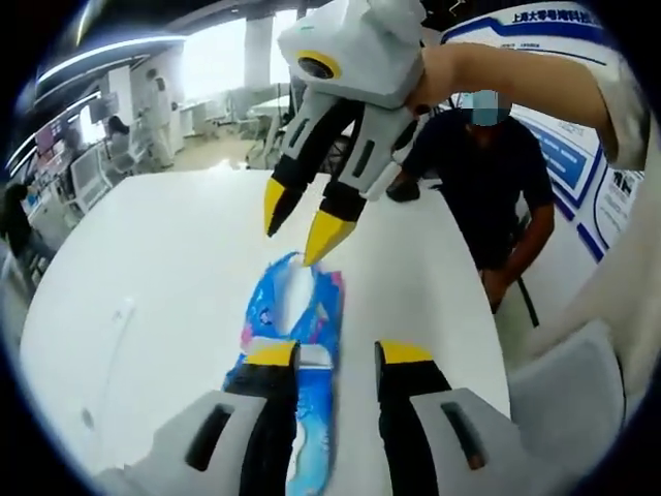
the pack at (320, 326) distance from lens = 0.209 meters.
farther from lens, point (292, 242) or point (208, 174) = Point (208, 174).
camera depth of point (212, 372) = 0.190 meters.
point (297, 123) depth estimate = 0.151 meters.
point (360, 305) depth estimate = 0.280 meters.
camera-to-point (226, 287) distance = 0.276 meters.
